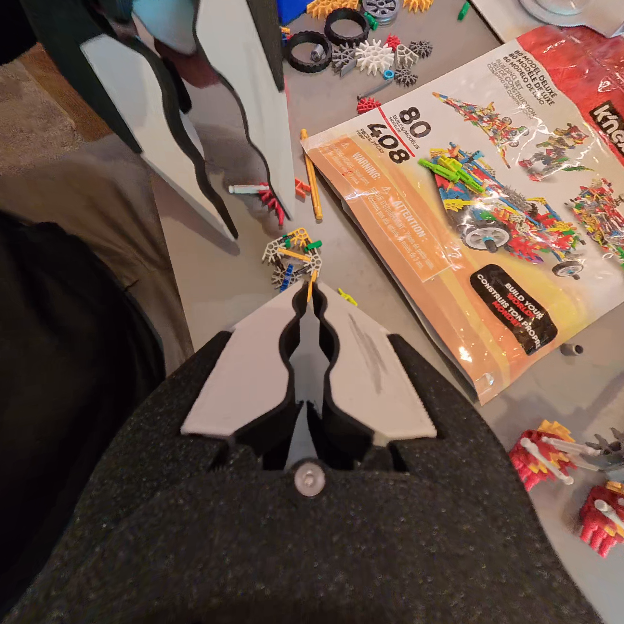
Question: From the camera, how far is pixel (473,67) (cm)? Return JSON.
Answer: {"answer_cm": 25.1}

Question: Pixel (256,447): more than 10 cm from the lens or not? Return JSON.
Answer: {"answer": false}

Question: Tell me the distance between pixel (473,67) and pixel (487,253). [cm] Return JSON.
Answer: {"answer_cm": 19.4}

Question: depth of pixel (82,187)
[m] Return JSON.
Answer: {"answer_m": 0.319}

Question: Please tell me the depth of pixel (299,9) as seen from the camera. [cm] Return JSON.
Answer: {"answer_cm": 26.1}

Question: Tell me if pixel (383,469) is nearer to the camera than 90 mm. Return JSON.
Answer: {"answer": true}

